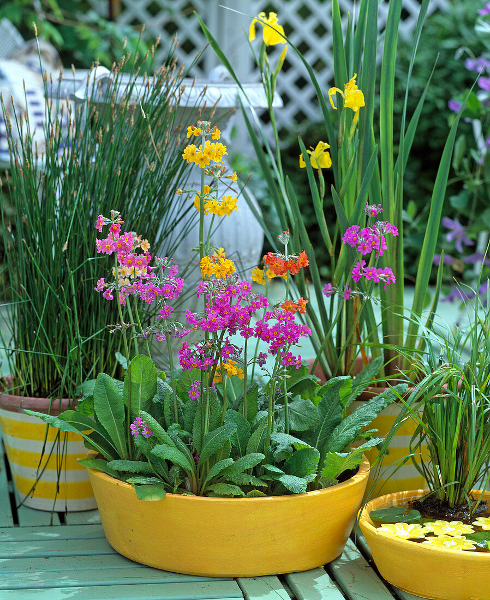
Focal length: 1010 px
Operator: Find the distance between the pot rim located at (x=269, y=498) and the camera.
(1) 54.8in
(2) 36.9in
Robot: 1
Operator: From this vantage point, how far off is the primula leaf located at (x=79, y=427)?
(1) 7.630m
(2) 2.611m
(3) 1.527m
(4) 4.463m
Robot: 3
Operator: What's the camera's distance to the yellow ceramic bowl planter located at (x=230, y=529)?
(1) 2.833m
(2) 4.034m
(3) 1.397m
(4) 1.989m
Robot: 3
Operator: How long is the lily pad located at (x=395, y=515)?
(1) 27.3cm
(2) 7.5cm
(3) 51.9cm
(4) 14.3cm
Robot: 2
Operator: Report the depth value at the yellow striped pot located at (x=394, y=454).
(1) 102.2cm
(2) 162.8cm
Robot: 2
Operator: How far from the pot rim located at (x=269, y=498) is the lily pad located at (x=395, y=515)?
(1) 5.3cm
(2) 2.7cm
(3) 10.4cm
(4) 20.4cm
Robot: 4
